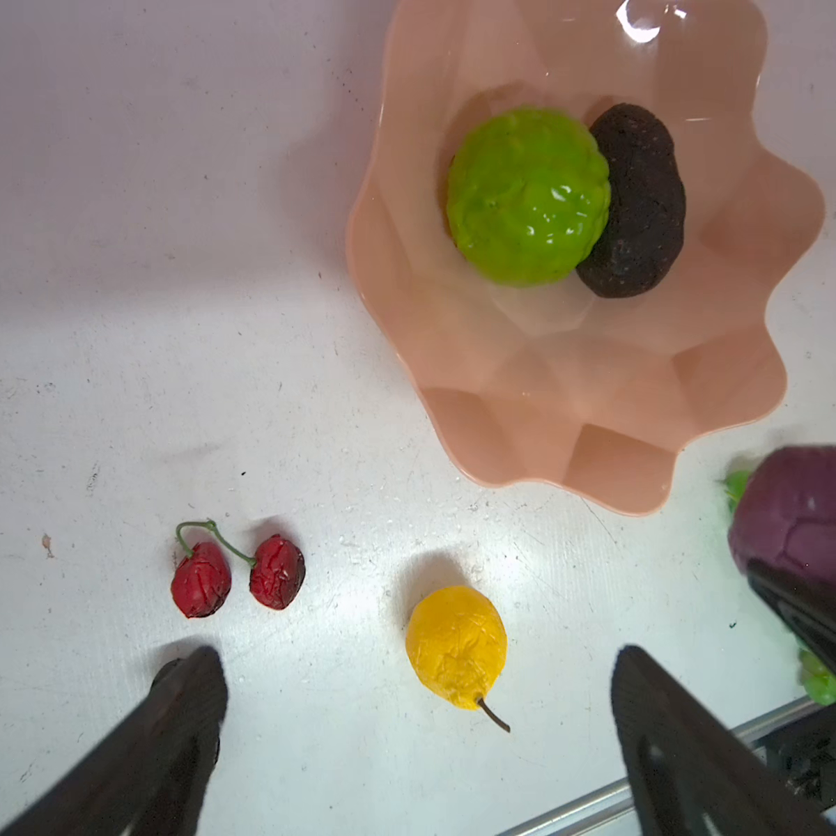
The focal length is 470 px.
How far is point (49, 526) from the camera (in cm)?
22.3
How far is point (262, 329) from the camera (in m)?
0.24
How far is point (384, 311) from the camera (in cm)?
19.5
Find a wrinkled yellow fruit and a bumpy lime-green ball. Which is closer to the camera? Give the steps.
Wrinkled yellow fruit: pixel (457, 631), depth: about 23.7 cm
Bumpy lime-green ball: pixel (527, 189), depth: about 19.8 cm
Comparison: 19.8 < 23.7
Closer: bumpy lime-green ball
